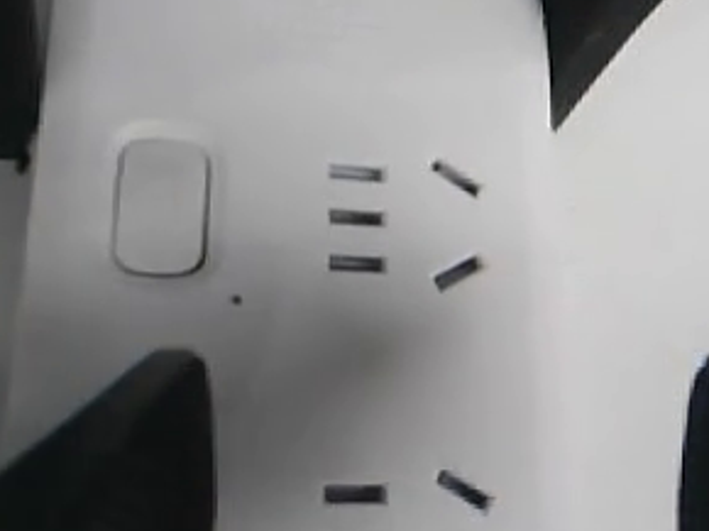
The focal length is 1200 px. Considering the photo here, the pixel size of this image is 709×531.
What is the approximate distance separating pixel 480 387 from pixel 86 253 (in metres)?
0.053

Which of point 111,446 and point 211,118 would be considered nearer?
point 111,446

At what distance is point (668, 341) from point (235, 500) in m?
0.090

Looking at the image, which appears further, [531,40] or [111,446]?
[531,40]

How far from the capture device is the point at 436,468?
0.156 m

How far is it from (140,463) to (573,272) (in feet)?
0.395

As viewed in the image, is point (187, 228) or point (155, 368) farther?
point (187, 228)

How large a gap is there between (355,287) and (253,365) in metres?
0.017

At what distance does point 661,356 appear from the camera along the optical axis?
0.206m

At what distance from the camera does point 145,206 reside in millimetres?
155

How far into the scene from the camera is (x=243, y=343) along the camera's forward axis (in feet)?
0.504

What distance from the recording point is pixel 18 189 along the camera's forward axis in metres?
0.183

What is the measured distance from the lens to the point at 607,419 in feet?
0.656

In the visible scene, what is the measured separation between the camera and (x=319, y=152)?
16.2cm

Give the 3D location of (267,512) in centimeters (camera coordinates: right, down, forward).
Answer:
(-1.0, 3.0, 15.0)

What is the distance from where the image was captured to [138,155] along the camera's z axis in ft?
0.512

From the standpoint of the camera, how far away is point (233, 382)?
0.152 meters

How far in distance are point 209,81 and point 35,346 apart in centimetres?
4.0

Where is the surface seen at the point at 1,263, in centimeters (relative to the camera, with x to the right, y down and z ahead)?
(-5.1, -0.1, 18.0)

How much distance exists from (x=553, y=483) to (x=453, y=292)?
0.028m

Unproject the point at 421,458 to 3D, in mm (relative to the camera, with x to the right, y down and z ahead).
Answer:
(9, 24, 156)
